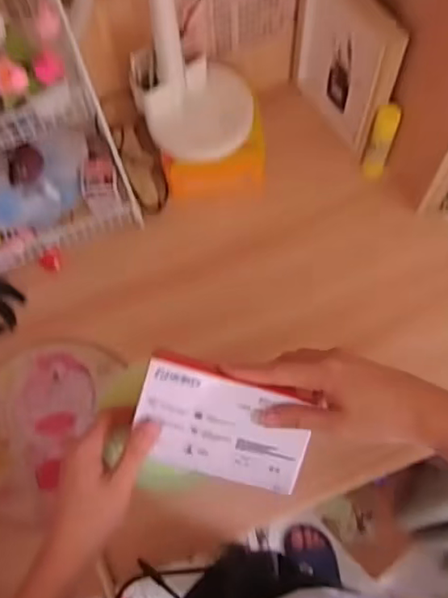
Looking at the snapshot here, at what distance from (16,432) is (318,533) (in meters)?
0.899

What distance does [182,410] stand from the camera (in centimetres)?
48.2

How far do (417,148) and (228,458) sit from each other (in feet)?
1.780

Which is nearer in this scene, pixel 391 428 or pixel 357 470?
pixel 391 428

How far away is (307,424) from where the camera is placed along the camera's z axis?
1.502 feet

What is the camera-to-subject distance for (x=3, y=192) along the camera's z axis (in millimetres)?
745

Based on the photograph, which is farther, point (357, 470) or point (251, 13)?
point (251, 13)

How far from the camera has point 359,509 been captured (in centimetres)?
140.9

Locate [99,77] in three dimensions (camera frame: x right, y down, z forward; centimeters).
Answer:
(-15.6, -27.7, 77.1)

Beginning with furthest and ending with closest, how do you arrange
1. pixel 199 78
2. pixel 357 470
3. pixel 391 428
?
1. pixel 199 78
2. pixel 357 470
3. pixel 391 428

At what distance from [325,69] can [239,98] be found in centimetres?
14.4

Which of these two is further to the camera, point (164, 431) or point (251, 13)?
point (251, 13)

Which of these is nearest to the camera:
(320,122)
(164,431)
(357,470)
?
(164,431)

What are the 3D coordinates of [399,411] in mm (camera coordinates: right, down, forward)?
(128, 83, 431)

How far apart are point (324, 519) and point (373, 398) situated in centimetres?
109.6

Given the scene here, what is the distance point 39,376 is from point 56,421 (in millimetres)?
65

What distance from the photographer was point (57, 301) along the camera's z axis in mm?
857

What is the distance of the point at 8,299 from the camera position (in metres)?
0.811

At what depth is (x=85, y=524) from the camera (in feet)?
1.475

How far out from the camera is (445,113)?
75.9 cm

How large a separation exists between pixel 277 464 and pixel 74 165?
19.10 inches

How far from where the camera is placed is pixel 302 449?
19.18 inches

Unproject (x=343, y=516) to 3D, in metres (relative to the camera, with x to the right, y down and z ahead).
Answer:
(0.289, 0.524, 1.414)
